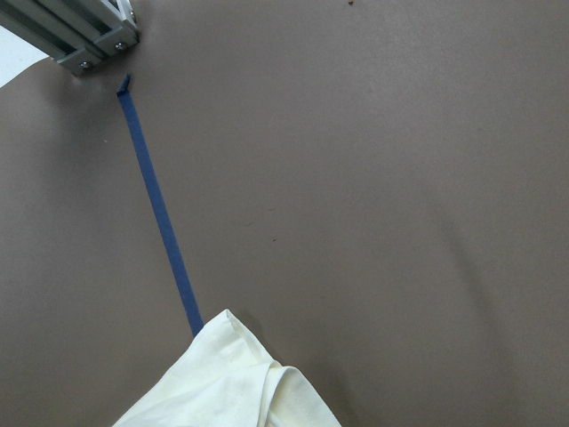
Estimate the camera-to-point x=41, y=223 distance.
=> about 13.1 inches
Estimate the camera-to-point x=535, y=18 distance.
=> about 10.4 inches
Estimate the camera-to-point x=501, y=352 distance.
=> about 9.6 inches
